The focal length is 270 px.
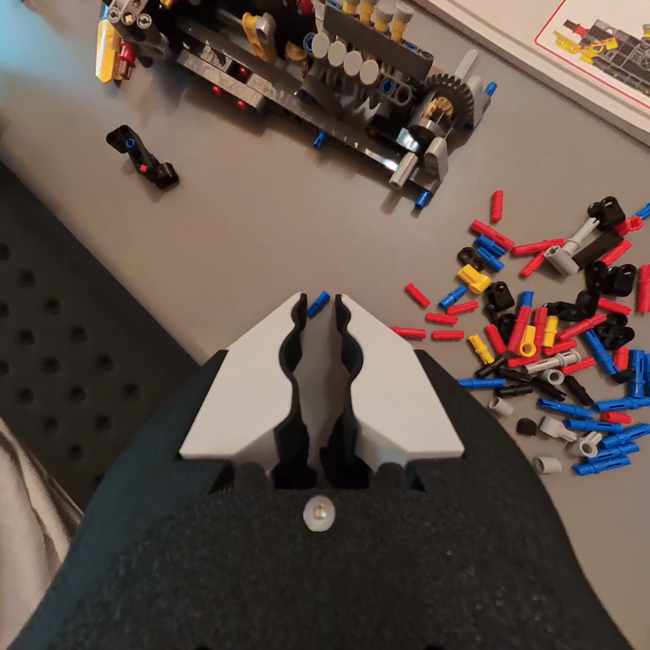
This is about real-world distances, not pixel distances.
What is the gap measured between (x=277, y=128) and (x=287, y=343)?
0.137m

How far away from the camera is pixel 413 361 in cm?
9.0

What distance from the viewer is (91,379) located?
0.478 ft

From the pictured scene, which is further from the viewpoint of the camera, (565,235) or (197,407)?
(565,235)

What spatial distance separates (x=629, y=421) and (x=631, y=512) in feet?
0.155

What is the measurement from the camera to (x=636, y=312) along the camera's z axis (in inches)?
5.49

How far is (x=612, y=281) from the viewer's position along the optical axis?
0.447 feet

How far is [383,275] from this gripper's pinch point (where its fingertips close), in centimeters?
3.6

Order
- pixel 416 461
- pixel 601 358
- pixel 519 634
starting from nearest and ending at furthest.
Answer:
1. pixel 519 634
2. pixel 416 461
3. pixel 601 358

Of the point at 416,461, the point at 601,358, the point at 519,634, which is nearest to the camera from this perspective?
the point at 519,634

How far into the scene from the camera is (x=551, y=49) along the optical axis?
0.142 meters

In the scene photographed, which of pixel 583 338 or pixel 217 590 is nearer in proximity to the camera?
pixel 217 590

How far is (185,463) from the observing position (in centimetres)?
6.2

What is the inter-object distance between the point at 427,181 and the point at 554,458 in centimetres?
15.6

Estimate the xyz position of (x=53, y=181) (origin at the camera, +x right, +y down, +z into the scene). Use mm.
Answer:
(-172, -91, 172)

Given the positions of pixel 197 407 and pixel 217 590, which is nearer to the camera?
pixel 217 590

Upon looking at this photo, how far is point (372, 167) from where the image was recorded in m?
0.154

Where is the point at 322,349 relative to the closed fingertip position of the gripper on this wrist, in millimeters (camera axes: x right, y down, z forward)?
(-1, 29, 3)

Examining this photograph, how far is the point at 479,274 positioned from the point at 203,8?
0.200 m

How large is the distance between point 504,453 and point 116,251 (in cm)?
21.3

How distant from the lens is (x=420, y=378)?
0.084 metres

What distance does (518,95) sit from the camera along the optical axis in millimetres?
147

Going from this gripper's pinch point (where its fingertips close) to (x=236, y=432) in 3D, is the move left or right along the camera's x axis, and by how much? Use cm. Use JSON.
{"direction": "left", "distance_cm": 2.1}

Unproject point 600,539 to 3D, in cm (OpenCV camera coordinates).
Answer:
(14.1, 10.9, 13.9)

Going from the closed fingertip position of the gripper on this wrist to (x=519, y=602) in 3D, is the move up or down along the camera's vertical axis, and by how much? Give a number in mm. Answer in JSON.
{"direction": "down", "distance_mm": 56}

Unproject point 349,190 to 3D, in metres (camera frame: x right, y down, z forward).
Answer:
(0.014, -0.076, 0.155)

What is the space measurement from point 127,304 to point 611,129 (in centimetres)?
27.6
